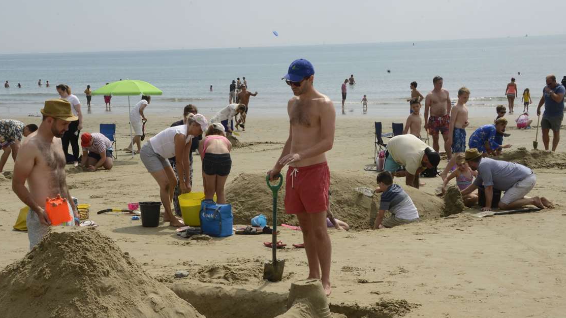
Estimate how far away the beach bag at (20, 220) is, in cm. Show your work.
Opposite edges: (24, 206), (22, 231)
Real size ≈ 29.8 cm
Size in the image = √((24 − 22)² + (231 − 206)²) = 25 px
Focal length ≈ 750 px
Depth = focal length × real size ÷ size in the image = 750 × 29.8 ÷ 25 = 894.0 cm
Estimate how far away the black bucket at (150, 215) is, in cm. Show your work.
Opposite edges: (150, 201), (150, 227)
Real size ≈ 32.3 cm
Size in the image = 227 − 201 = 26 px
Depth = focal length × real size ÷ size in the image = 750 × 32.3 ÷ 26 = 931.7 cm
